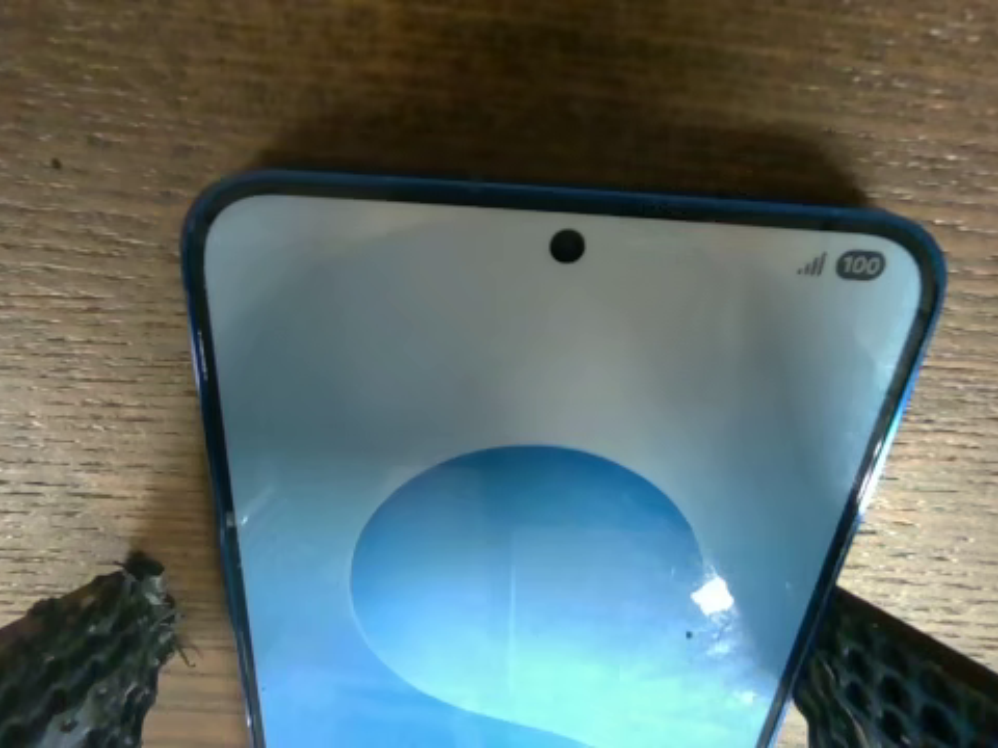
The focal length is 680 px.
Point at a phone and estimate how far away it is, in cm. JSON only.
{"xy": [554, 387], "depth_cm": 7.3}
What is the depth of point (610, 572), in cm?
8.4
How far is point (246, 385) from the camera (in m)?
0.07
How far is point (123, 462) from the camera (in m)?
0.09
